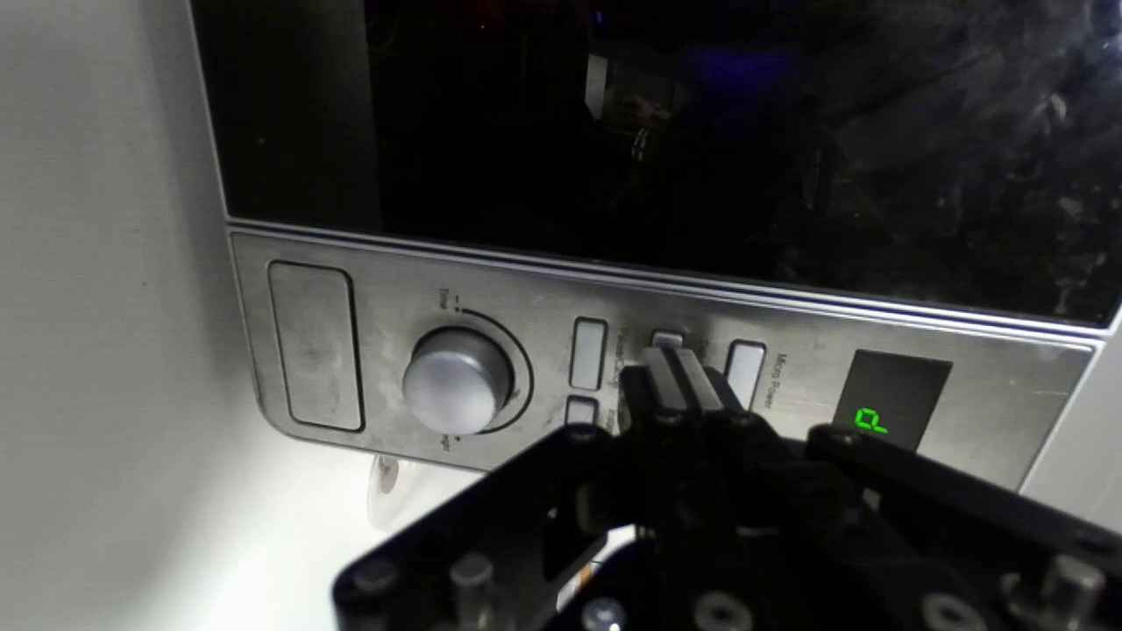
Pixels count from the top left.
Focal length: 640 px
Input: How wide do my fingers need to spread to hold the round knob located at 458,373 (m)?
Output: 0.030 m
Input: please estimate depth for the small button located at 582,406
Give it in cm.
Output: 19.6 cm
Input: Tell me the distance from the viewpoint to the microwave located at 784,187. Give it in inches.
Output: 6.2 in
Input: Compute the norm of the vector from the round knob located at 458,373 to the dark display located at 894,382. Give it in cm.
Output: 12.1 cm
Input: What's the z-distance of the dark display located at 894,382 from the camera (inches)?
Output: 6.7 in
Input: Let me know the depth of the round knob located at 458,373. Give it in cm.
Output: 19.0 cm
